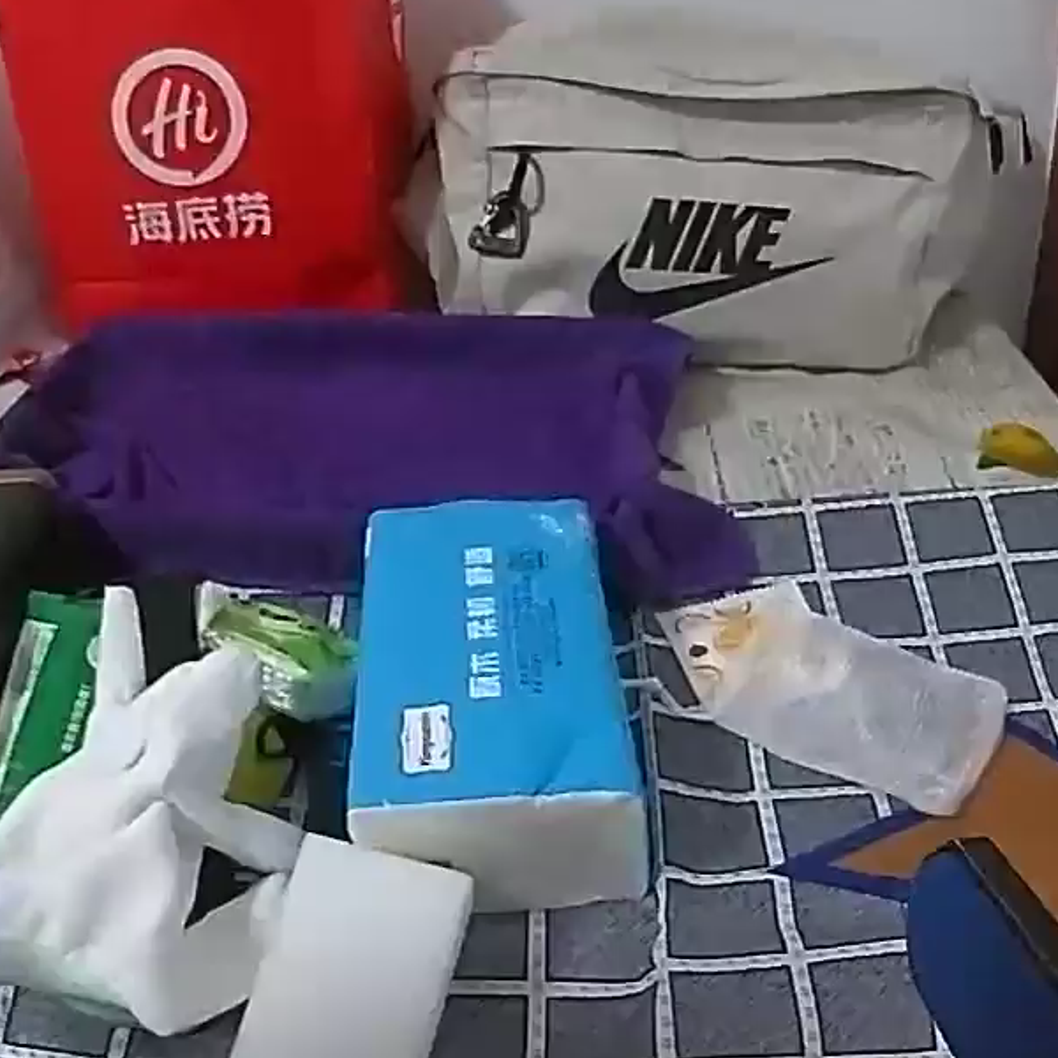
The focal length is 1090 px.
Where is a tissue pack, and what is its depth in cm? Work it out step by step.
Location: (492, 741)
Edge pixels: (355, 709), (624, 700)
Span in the image = √((624 − 355)² + (709 − 700)²) = 269 px
True span ≈ 8.5 cm
Distance from the camera = focal length × true span / span in the image = 1090 × 8.5 / 269 = 34.4 cm
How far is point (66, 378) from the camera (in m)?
0.601
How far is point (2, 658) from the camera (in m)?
0.399
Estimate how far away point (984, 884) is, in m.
0.089
